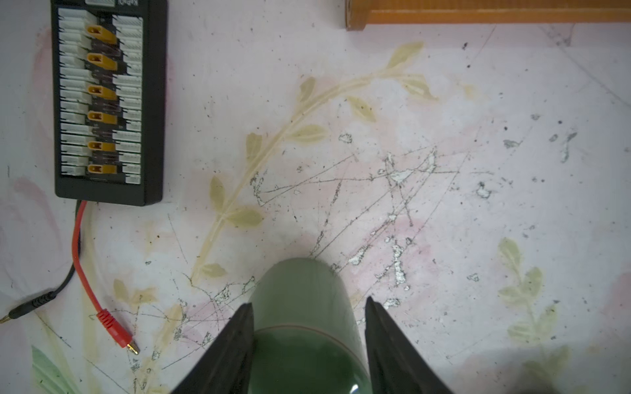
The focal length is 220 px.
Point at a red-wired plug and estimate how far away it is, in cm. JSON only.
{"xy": [112, 326], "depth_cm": 17.7}
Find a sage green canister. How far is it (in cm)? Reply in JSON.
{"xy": [307, 359], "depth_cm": 8.7}
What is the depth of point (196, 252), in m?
0.179
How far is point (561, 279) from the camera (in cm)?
17.4
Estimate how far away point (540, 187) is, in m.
0.168
